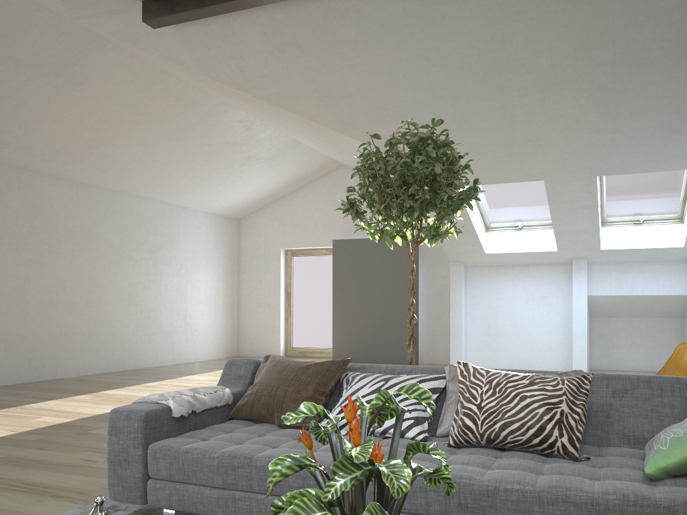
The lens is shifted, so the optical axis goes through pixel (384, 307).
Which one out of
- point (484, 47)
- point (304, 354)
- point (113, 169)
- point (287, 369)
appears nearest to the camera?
point (287, 369)

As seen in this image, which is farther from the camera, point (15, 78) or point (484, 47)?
point (15, 78)

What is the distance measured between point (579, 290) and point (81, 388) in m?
6.80

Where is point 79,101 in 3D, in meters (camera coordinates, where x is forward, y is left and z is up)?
(6.80, 3.48, 2.34)

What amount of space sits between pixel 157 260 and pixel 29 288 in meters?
2.40

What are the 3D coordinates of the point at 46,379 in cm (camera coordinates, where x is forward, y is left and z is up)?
(801, 455, -98)

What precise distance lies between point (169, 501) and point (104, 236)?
7522 mm

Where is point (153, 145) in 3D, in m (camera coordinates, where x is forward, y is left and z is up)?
(8.26, 3.20, 2.23)

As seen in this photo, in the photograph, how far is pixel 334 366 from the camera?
2.91 m

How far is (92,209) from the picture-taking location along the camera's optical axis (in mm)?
8700

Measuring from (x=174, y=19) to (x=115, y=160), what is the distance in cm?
367

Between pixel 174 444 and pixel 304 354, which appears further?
pixel 304 354

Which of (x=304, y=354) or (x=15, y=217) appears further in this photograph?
(x=304, y=354)

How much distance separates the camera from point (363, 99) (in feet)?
20.0

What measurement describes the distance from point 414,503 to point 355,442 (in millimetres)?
1008

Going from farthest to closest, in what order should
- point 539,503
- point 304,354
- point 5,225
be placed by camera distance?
1. point 304,354
2. point 5,225
3. point 539,503

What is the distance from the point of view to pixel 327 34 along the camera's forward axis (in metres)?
5.35

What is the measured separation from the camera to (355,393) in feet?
8.87

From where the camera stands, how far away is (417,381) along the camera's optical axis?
271cm

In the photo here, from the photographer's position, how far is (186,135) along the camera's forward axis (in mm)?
8304

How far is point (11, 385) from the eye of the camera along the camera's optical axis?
24.5ft

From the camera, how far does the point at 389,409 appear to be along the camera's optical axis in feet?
4.18

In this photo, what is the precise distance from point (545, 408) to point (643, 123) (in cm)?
465
